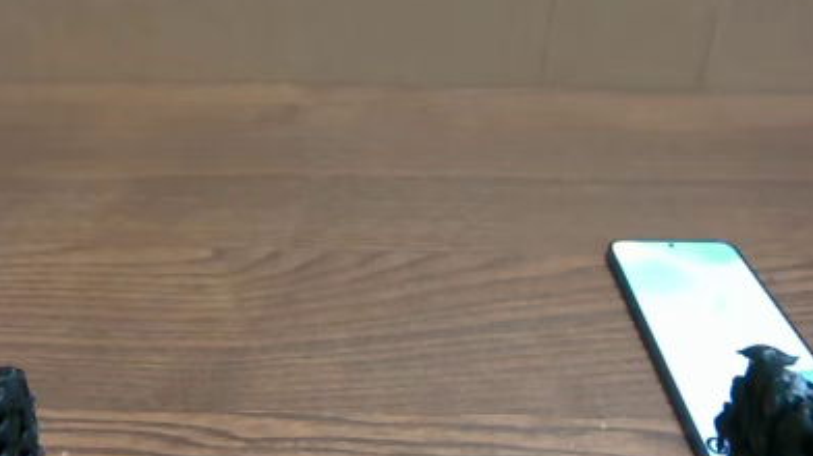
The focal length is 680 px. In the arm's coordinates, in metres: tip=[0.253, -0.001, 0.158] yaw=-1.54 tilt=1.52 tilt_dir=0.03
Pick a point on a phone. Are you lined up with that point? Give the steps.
Phone: pixel (704, 307)
Where the gripper would land, going straight down: below the image
Gap right in the image ≈ 0.184 m
Gap up in the image ≈ 0.204 m
Image right, in the arm's axes = (cos(yaw), sin(yaw)) = (cos(-1.54), sin(-1.54)) = (0.031, -1.000)
Image up, in the arm's axes = (-sin(yaw), cos(yaw)) = (1.000, 0.031)
Move = gap right * image right + gap up * image up = 0.184 * (0.031, -1.000) + 0.204 * (1.000, 0.031) = (0.210, -0.178) m
Target = tip + move = (0.253, -0.001) + (0.210, -0.178) = (0.463, -0.179) m
Distance to move = sqrt(0.210^2 + (-0.178)^2) = 0.275 m
Lined up (within 0.02 m)? 0.275 >= 0.02, so no
